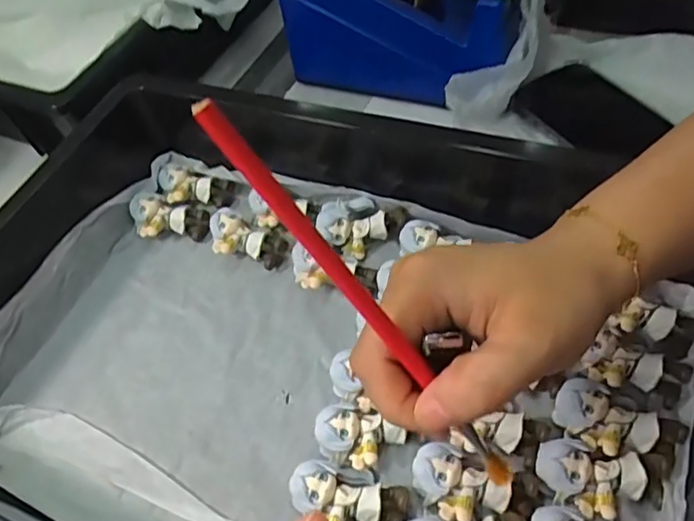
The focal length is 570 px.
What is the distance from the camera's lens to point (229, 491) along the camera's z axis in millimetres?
330

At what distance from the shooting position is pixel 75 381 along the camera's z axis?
1.280ft

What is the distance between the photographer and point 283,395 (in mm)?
361

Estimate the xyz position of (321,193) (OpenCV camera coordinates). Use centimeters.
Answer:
(-1.9, -5.0, 42.9)

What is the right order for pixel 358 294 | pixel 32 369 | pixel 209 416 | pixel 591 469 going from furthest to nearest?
pixel 32 369 → pixel 209 416 → pixel 591 469 → pixel 358 294

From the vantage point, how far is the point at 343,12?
447 mm

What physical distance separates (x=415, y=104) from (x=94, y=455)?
14.29 inches

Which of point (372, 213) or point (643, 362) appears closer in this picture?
point (643, 362)

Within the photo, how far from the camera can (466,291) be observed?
19.4cm

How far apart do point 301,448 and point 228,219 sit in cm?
17.4

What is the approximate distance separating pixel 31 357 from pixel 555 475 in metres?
0.34

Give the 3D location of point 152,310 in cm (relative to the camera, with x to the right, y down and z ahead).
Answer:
(-14.0, 3.6, 41.4)

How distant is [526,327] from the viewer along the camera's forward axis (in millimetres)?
185

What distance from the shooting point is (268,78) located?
1.788 ft

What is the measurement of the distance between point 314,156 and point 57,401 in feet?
0.82

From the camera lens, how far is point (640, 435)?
0.976 feet

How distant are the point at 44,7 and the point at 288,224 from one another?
1.708 ft

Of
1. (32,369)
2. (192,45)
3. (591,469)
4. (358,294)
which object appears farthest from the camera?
(192,45)

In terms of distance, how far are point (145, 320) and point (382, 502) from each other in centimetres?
21.5

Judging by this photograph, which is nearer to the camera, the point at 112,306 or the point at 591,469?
the point at 591,469

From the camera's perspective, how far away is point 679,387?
31.9 cm

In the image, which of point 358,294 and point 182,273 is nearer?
point 358,294

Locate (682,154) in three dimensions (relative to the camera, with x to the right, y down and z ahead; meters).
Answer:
(0.143, -0.045, 0.244)
